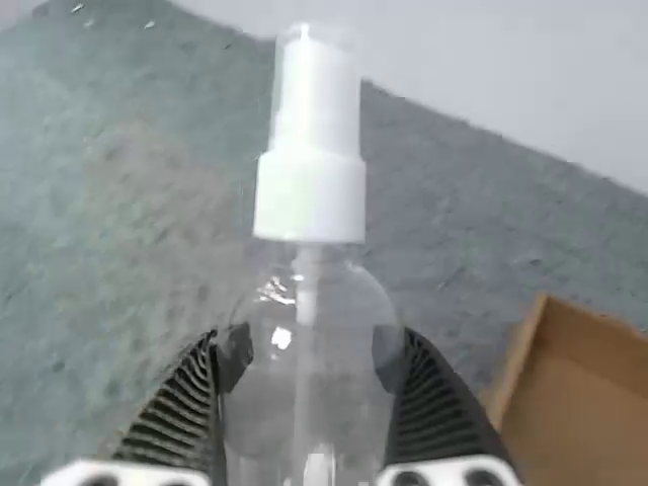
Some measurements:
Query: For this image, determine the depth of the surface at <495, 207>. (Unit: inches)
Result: 14.1 in.
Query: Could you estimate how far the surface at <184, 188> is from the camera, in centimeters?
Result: 36.3 cm.
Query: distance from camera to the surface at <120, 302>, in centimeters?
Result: 30.0 cm.
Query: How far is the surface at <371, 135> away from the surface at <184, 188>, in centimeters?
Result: 16.8 cm.
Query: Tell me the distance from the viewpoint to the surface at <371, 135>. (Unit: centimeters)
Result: 40.9 cm.
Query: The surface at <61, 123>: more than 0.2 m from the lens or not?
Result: Yes.
